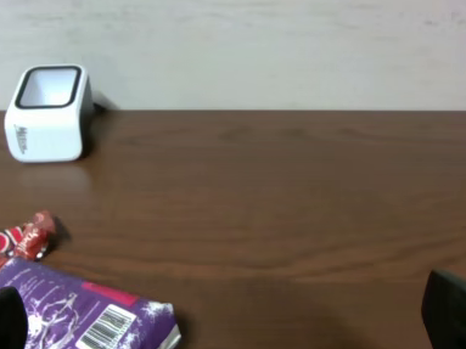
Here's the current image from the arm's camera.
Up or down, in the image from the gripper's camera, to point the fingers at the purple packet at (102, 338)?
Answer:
Go down.
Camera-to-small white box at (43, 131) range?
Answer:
The depth is 45.3 centimetres.
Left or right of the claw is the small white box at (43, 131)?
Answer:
My answer: left.
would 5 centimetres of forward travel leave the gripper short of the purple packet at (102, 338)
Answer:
Yes
